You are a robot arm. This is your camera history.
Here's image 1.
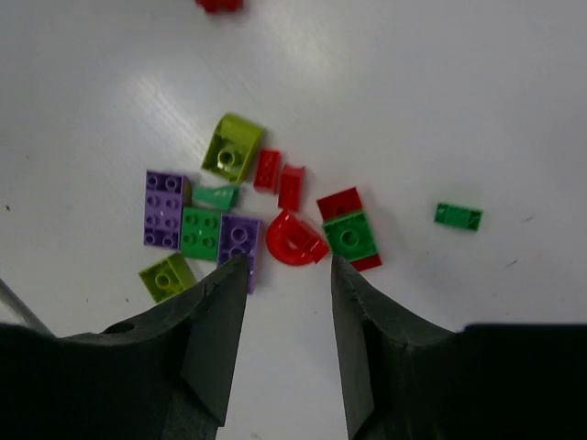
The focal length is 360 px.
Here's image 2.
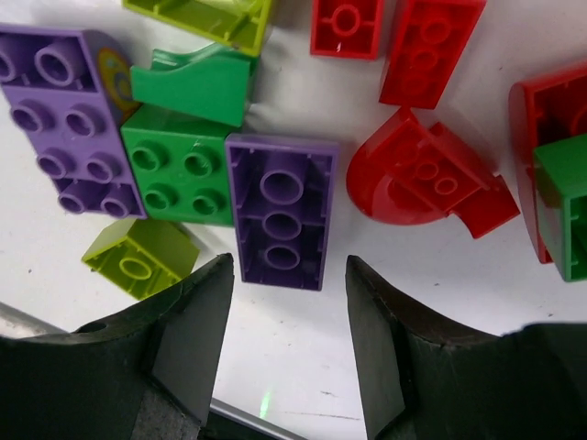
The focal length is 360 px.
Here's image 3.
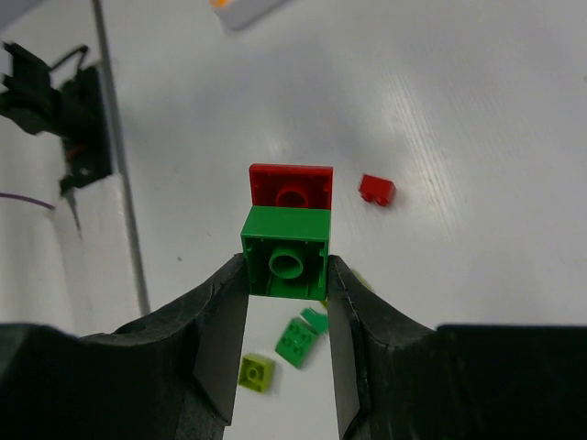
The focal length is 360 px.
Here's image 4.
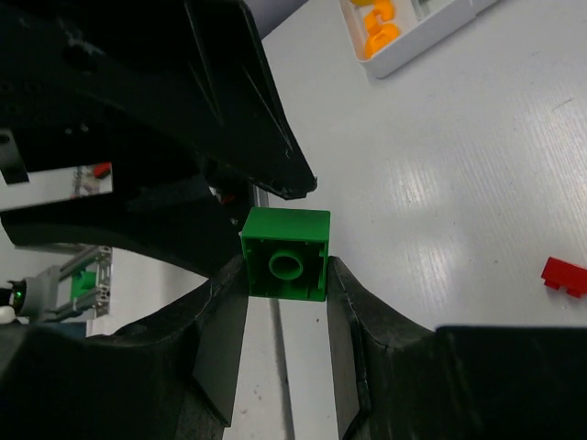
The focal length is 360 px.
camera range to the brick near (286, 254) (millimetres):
130
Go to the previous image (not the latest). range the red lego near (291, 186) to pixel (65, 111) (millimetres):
511
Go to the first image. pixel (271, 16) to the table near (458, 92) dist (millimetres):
151
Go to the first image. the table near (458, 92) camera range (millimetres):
264
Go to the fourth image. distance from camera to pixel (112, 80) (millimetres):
109
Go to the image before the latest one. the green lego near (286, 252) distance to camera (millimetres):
130
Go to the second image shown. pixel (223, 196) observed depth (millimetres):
119
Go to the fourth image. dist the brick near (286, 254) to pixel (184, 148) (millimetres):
99
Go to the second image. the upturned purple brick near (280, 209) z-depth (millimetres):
116
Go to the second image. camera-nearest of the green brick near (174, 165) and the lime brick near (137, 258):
green brick
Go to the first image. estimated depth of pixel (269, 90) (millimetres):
280
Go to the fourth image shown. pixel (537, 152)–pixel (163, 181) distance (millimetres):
334
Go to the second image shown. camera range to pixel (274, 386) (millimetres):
262
